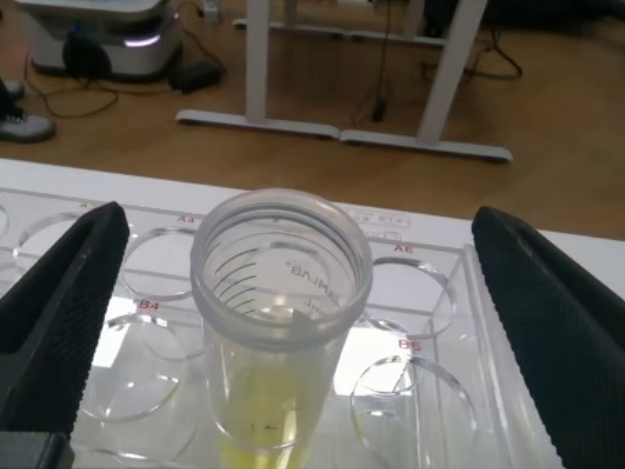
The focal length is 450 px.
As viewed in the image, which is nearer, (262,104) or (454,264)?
(454,264)

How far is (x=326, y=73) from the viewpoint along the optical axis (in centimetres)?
198.0

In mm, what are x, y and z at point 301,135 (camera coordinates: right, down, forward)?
(-43, -352, 1612)

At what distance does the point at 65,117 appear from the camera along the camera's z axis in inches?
61.62

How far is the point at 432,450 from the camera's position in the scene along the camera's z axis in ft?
0.57

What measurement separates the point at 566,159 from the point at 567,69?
803 millimetres

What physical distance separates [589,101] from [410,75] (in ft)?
2.44

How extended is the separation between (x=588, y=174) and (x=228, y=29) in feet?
5.64

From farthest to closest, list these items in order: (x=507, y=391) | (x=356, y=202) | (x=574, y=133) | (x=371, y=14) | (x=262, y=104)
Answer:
(x=371, y=14)
(x=574, y=133)
(x=262, y=104)
(x=356, y=202)
(x=507, y=391)

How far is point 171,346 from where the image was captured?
189 mm

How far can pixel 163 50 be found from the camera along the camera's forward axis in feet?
5.91

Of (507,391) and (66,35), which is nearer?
(507,391)

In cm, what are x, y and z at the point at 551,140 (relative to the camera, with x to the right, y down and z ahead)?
(87.4, -34.8, 174.4)

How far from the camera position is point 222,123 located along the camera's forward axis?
1594 mm

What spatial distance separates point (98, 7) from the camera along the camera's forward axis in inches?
62.54

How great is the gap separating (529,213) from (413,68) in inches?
38.46

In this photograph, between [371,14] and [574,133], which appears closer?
[574,133]

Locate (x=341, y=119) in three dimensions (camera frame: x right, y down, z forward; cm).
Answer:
(10.5, -43.7, 172.6)

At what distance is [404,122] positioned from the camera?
1.75 m

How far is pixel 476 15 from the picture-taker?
1291 millimetres

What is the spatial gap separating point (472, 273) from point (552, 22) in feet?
9.90

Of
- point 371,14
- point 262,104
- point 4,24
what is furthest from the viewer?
point 371,14

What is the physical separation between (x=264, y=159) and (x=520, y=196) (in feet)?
2.71
